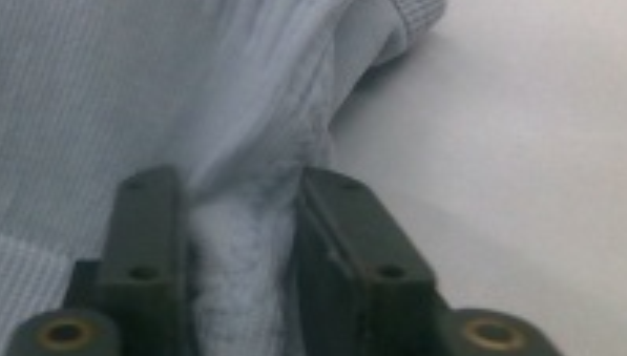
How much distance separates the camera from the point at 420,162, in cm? Roughly 12.8cm.
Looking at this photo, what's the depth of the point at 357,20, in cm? About 11.1cm from the camera.
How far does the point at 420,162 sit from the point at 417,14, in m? Approximately 0.027m.
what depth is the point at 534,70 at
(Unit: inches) Around 5.5in.
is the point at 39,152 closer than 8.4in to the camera yes
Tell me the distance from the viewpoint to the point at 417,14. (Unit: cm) 12.9cm, roughly.
